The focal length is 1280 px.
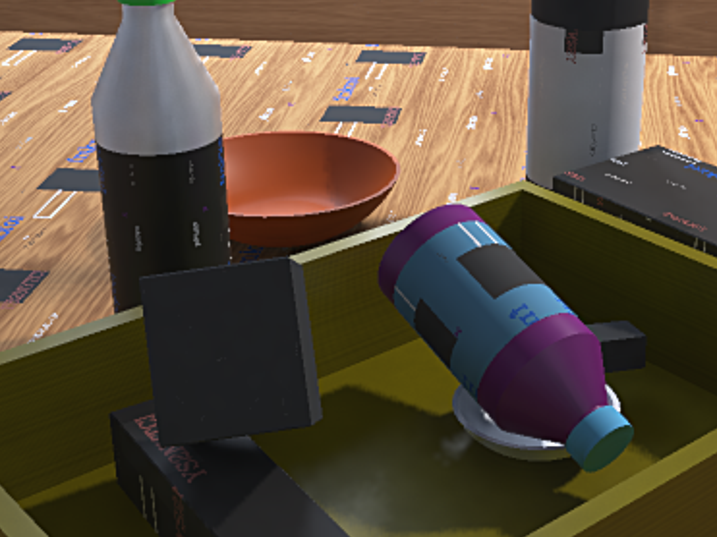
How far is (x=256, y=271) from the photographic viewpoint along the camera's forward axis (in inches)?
20.90

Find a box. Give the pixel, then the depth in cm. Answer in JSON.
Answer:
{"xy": [230, 350], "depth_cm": 52.9}

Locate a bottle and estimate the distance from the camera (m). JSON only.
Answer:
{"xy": [157, 143], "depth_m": 0.662}

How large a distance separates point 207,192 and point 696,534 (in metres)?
0.315

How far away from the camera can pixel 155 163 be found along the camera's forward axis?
66.7cm

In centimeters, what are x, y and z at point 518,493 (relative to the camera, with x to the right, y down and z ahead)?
(7.5, 10.6, 60.1)

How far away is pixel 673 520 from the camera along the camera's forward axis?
49.6cm

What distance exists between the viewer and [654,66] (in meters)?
1.232

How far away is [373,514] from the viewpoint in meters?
0.590

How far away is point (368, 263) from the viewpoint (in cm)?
69.6

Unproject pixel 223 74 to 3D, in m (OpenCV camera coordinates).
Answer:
(-0.128, -0.185, 1.228)

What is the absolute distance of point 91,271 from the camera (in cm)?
83.9

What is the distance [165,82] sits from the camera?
65.7 cm

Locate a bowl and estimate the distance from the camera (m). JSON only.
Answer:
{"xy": [302, 186], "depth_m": 0.941}
